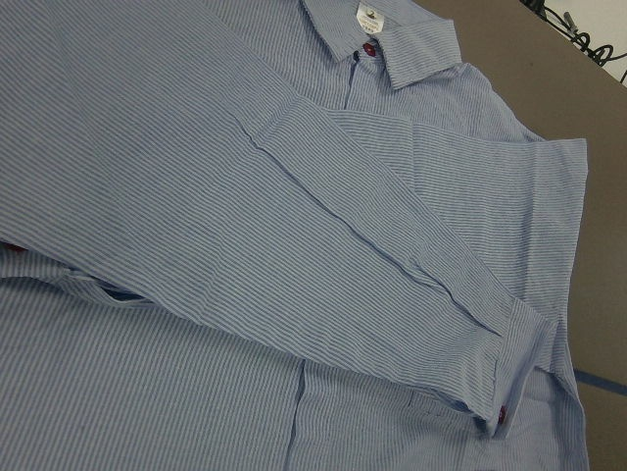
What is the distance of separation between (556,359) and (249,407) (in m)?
0.281

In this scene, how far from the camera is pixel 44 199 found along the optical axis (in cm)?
22.7

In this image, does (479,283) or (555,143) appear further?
(555,143)

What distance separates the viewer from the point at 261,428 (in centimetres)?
26.4

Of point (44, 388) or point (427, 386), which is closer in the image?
point (44, 388)

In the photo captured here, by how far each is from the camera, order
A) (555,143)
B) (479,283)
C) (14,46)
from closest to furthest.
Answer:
1. (14,46)
2. (479,283)
3. (555,143)

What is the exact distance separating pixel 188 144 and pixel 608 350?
443 millimetres

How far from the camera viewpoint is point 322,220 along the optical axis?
315mm

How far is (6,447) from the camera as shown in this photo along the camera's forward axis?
0.665 feet

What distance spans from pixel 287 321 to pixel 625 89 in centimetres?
59.7

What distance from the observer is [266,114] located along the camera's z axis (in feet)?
1.030

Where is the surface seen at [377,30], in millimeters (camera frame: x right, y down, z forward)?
(55, -178, 391)

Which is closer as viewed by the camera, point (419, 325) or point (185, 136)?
point (185, 136)

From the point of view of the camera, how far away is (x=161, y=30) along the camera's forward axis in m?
0.289

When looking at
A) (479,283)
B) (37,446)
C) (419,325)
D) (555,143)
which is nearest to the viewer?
(37,446)

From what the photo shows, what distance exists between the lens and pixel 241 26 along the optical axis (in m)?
0.322

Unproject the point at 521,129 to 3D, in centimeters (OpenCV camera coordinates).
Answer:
(21.1, -11.1, 46.3)

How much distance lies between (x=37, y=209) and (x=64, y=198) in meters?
0.014

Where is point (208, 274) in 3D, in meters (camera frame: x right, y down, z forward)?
(-0.061, 0.021, 0.261)

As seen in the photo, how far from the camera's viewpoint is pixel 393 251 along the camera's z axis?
1.099ft

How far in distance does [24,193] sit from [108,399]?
110 millimetres

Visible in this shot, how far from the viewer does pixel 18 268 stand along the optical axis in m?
0.215

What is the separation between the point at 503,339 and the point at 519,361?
0.023m
